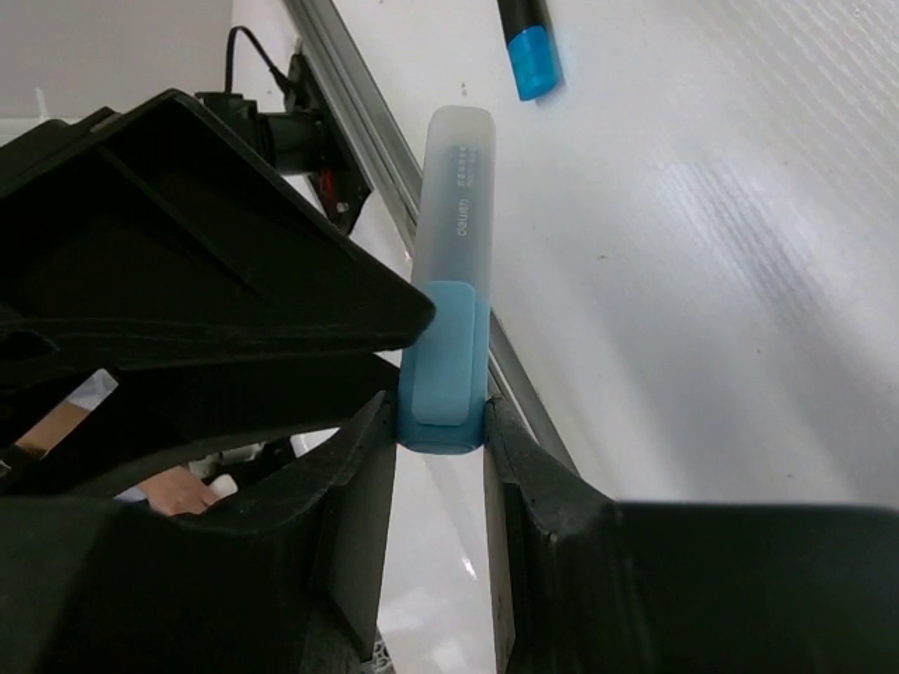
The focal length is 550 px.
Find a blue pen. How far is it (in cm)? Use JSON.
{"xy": [444, 368], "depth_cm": 14.1}
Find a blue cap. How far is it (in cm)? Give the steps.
Pixel: (528, 48)
Opposite edges: (525, 30), (540, 95)
Apparent size = sqrt((540 - 525)^2 + (95 - 30)^2) = 67 px
Actual size: about 3.6 cm
Depth = focal length * actual size / apparent size = 550 * 3.6 / 67 = 29.6 cm
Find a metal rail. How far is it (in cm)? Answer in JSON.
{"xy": [391, 169], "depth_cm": 49.0}
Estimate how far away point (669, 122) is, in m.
0.266
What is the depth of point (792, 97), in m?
0.221
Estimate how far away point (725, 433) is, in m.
0.278
